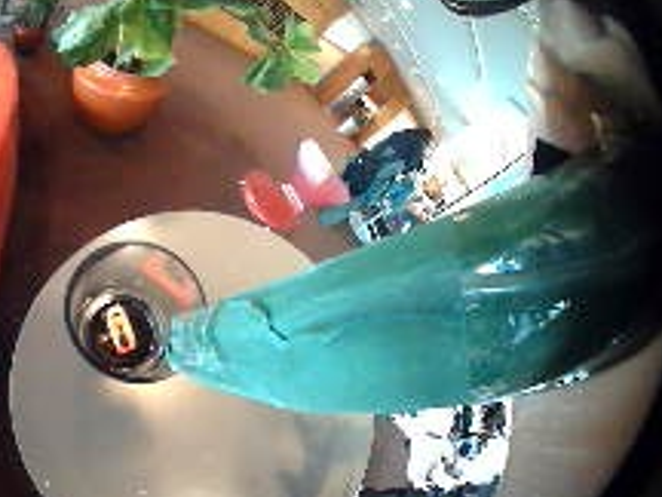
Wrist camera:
### Find the distance between the surface at (350,243) and the camera. Use metres. Return JSON.
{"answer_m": 3.09}

### From this vantage point, how far off is the surface at (360,118), in metres? Return JSON.
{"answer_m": 5.69}

### Which is farther out, the surface at (381,200) or the surface at (445,170)? Return JSON.
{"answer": "surface at (445,170)"}

### depth from camera for the surface at (216,173)
Use metres. Return JSON.
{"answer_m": 1.65}

### Give me the direct distance from the surface at (378,108) to the surface at (360,118). Use metres. Return JSON.
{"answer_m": 0.55}

### Can you tell if the surface at (378,108) is closer to the camera than the surface at (314,173)? Return JSON.
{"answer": false}

